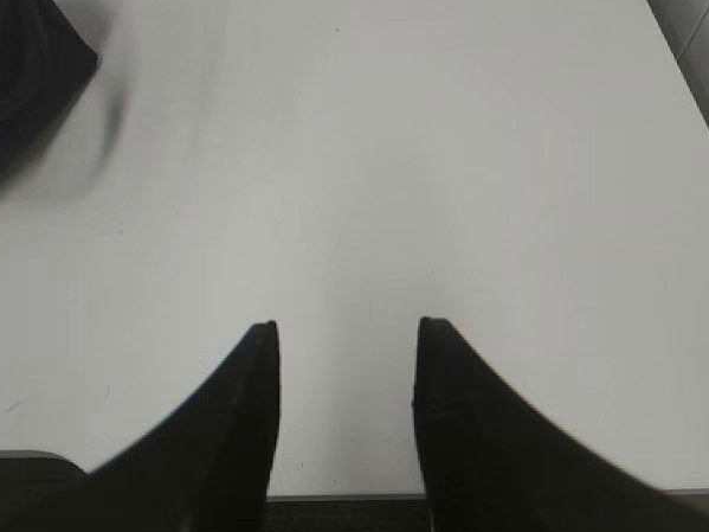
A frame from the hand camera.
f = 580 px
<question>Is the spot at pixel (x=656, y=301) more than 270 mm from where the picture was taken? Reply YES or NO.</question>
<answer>YES.</answer>
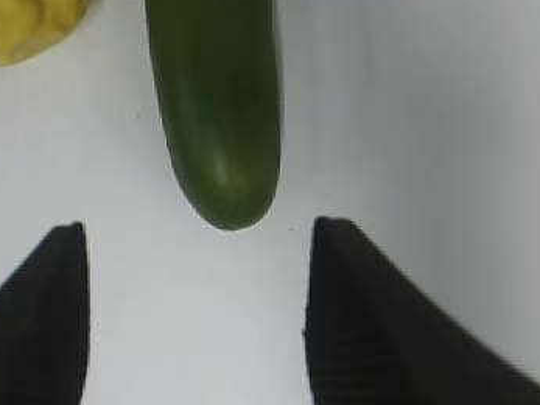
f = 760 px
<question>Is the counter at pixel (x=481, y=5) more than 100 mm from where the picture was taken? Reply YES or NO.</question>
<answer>YES.</answer>
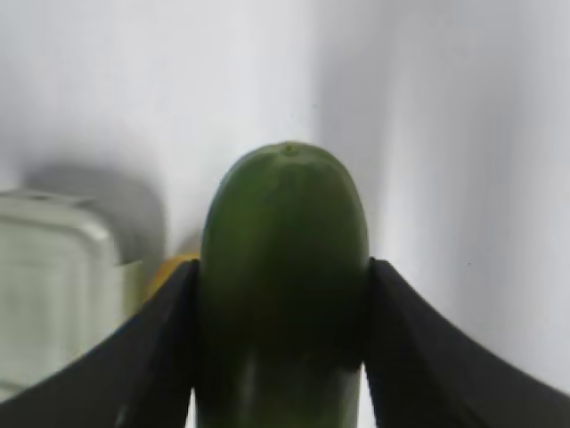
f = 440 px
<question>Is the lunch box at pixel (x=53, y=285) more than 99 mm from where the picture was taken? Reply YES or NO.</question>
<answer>YES.</answer>
